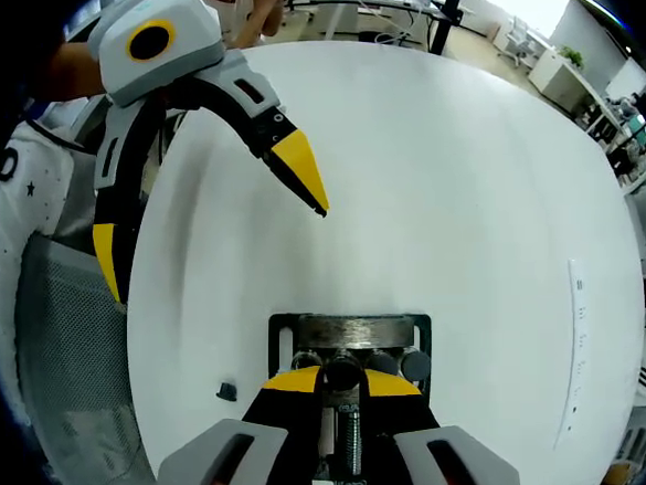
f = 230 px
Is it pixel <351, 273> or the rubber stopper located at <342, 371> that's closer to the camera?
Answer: the rubber stopper located at <342, 371>
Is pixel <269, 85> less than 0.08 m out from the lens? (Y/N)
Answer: N
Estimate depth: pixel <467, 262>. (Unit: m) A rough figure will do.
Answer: roughly 0.20 m
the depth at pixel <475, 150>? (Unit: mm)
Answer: roughly 248 mm
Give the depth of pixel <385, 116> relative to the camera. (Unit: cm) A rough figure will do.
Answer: roughly 26 cm
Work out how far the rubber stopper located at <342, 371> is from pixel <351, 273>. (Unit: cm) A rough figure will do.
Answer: roughly 10 cm
